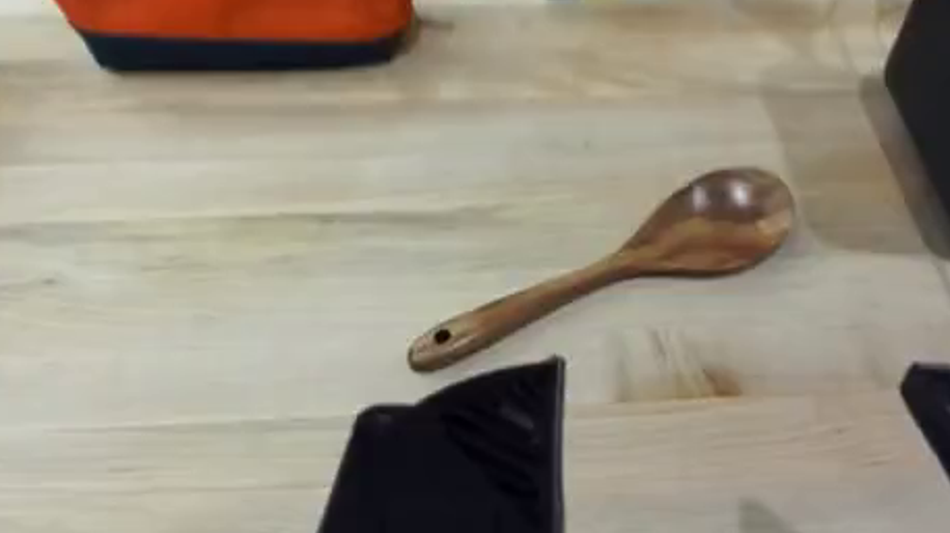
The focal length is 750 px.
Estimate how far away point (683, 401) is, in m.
0.439
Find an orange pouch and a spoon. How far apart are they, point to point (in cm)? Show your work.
Orange pouch: at (179, 3), depth: about 49.4 cm
Spoon: at (722, 225), depth: about 48.4 cm
Gap in the image plane: about 38.2 cm
Depth gap = 49.4 - 48.4 = 1.0 cm
Distance = sqrt(gap in the image plane^2 + depth gap^2) = sqrt(38.2^2 + 1.0^2) = 38.2 cm
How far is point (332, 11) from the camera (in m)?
0.505
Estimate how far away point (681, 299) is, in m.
0.466
